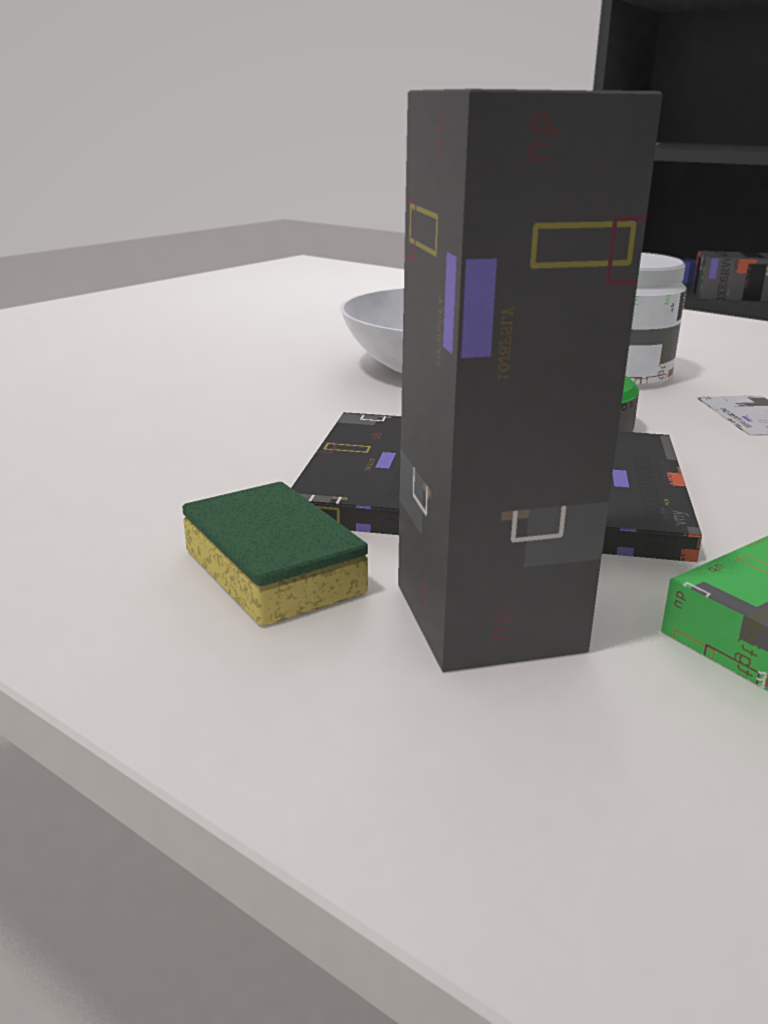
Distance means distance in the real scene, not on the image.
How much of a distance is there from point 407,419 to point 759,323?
2.270 feet

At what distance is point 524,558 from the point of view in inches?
13.38

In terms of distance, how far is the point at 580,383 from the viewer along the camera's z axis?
314mm

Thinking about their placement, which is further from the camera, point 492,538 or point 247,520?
point 247,520

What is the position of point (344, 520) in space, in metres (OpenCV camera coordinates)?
(-0.021, 0.005, 0.468)

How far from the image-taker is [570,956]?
0.780 ft

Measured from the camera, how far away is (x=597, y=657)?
14.39 inches

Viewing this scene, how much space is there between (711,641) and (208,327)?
652 mm

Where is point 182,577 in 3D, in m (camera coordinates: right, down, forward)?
(-0.097, 0.032, 0.423)

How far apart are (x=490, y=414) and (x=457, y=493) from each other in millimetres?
32

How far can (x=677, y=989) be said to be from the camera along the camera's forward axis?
229 millimetres

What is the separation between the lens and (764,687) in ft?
1.135

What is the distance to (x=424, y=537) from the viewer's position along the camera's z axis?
1.186ft

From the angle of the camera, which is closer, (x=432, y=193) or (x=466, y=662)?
(x=432, y=193)

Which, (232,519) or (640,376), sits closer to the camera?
(232,519)

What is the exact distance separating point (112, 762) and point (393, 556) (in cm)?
18.2

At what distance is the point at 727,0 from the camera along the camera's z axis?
144.8 centimetres

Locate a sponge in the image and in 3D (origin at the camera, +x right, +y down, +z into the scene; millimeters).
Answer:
[275, 551], at (-48, 18, 391)

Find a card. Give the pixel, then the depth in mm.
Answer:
(742, 411), 656 mm
